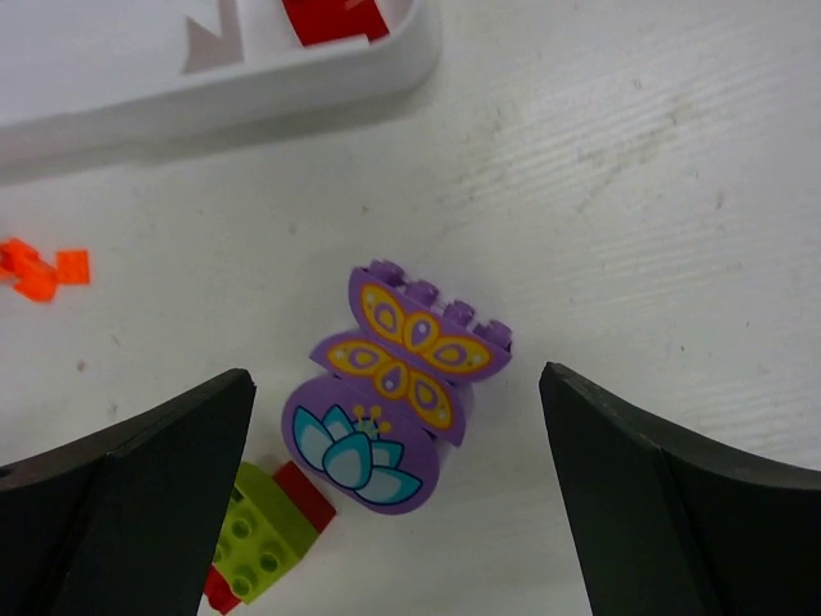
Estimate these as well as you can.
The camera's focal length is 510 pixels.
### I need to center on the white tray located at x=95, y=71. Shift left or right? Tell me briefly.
I'd say left.

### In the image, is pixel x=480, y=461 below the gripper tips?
Yes.

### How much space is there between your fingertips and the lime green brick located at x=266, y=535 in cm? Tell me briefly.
About 8.9 centimetres from the lime green brick located at x=266, y=535.

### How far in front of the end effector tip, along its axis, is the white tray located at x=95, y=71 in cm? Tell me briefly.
14.6 centimetres.

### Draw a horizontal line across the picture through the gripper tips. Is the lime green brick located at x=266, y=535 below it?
Yes.

